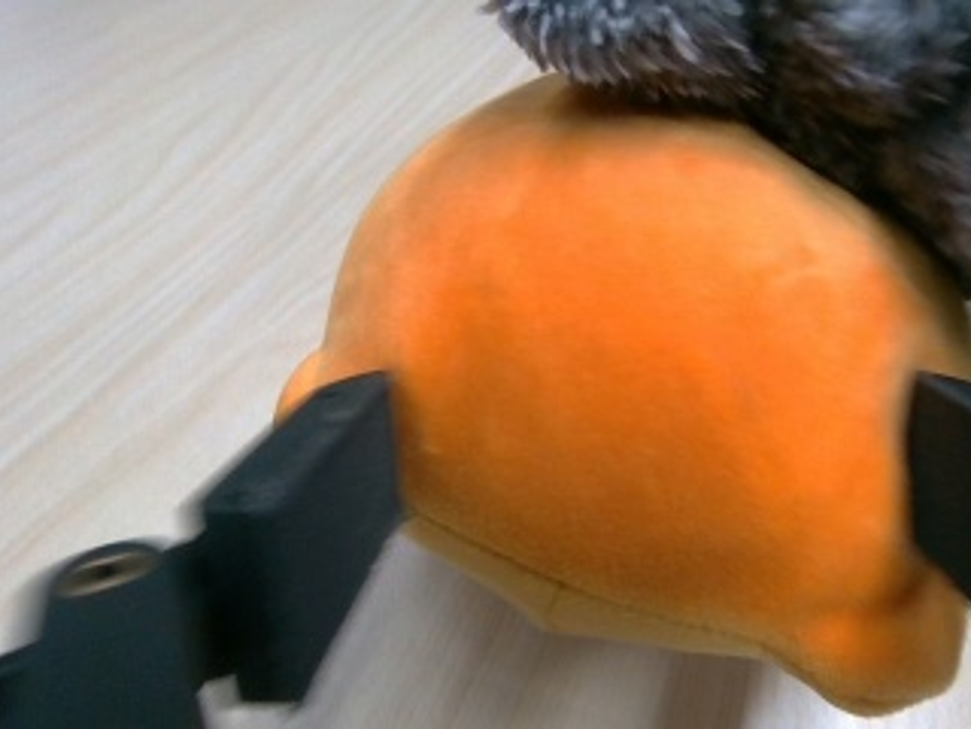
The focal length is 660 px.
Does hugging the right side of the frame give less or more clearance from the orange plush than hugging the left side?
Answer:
less
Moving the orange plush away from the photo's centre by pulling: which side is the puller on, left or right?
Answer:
right
